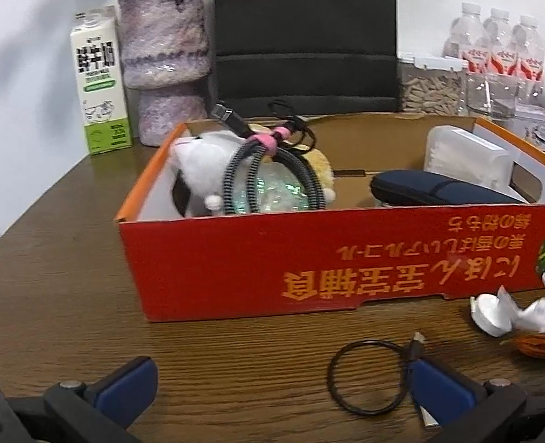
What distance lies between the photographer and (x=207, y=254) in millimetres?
213

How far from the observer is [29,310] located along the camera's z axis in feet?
0.845

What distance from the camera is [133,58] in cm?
51.9

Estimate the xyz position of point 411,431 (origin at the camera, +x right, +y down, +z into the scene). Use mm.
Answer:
(65, 97, 161)

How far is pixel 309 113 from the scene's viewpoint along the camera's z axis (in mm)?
563

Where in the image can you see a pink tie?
(264, 141)

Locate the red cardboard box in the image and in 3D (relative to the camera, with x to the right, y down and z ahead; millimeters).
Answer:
[359,258], at (48, 20, 219)

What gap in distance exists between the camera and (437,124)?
1.350 ft

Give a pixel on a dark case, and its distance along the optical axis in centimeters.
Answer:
(434, 188), 28.5 centimeters

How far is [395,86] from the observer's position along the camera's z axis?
54.1cm

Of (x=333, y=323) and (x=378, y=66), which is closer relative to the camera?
(x=333, y=323)

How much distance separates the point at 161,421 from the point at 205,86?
51.9cm

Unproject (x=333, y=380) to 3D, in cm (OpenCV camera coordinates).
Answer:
(3.1, 8.1, 19.3)

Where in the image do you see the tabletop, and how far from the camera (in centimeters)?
(235, 374), 20.1 centimeters

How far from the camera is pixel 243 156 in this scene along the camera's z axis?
0.887 feet

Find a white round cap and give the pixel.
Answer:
(491,312)

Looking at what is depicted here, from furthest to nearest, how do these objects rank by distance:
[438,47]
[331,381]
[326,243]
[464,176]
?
[438,47], [464,176], [326,243], [331,381]

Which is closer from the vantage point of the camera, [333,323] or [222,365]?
[222,365]

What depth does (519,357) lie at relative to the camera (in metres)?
0.192

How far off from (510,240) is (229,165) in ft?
0.615

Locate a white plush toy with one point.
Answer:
(203, 161)

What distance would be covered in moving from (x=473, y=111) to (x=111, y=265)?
54.2 cm

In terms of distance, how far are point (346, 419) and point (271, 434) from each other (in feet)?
0.118
